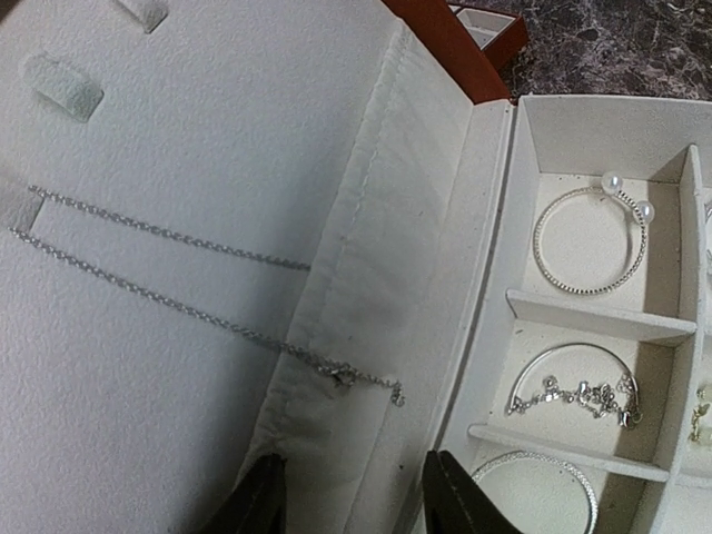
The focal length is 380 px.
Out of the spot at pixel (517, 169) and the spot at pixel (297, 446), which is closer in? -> The spot at pixel (297, 446)
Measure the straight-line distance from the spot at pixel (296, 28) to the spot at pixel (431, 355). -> 11.6 centimetres
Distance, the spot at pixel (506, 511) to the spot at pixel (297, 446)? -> 10.8 centimetres
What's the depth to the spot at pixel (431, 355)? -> 12.6 centimetres
